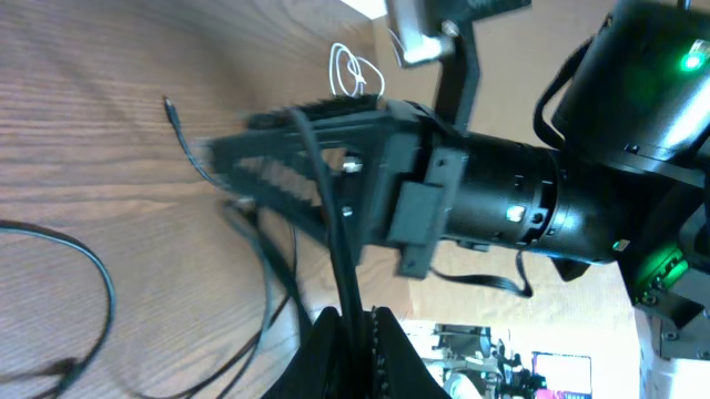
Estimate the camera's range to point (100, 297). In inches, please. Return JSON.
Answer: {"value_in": 12.4}
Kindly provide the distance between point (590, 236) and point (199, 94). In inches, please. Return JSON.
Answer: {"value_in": 16.5}
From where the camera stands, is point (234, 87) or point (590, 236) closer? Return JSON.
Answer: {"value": "point (590, 236)"}
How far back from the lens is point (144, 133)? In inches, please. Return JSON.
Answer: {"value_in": 14.3}
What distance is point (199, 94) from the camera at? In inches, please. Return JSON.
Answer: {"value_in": 16.8}
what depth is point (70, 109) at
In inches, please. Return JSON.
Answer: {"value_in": 12.0}
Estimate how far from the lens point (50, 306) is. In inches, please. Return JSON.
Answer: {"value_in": 11.1}
